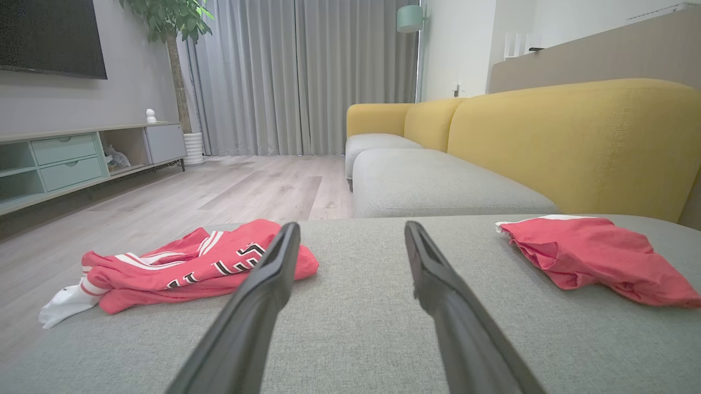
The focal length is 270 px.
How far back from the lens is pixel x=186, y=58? 3.29 m
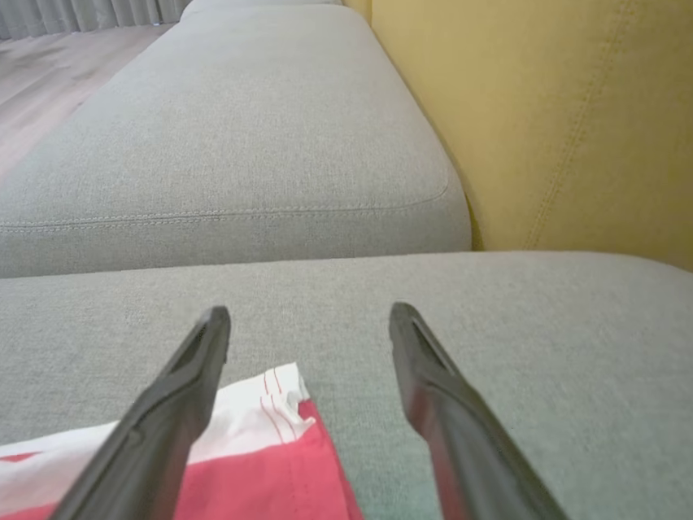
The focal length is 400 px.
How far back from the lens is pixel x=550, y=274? 0.29 m
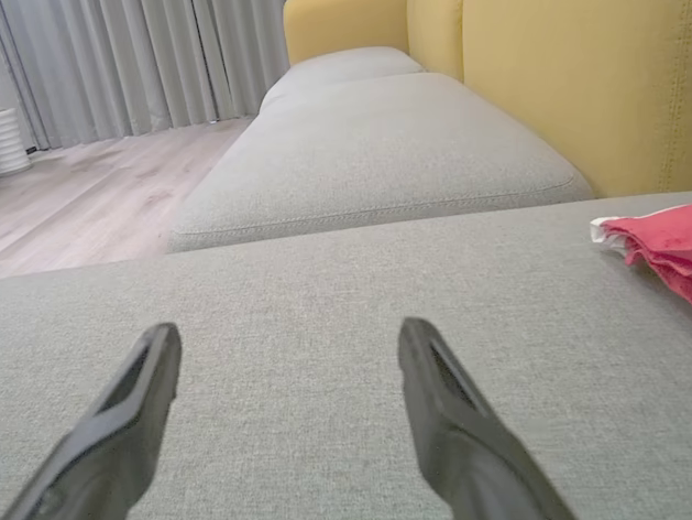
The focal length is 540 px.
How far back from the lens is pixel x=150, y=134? 3.61 m
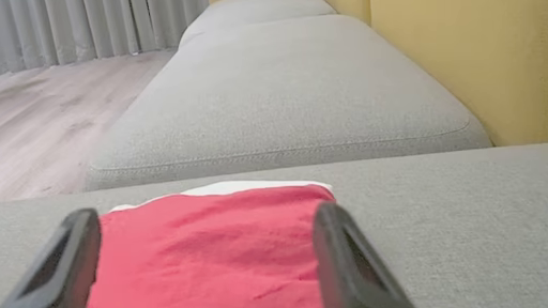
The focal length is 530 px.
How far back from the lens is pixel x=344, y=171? 0.50 m
